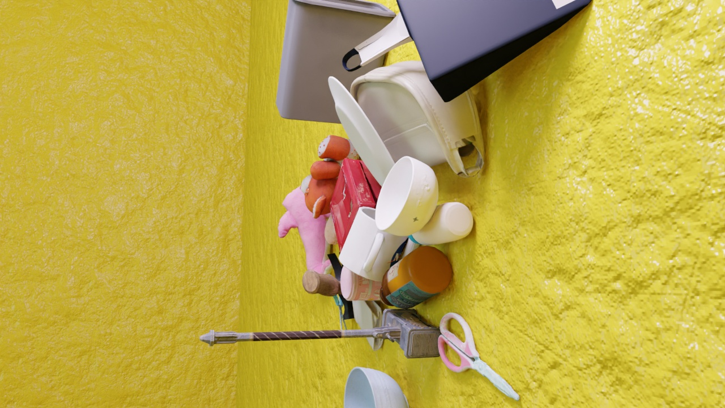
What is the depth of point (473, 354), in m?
0.630
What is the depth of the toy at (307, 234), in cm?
123.6
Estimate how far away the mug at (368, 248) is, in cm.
82.4
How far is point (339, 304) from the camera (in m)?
1.077
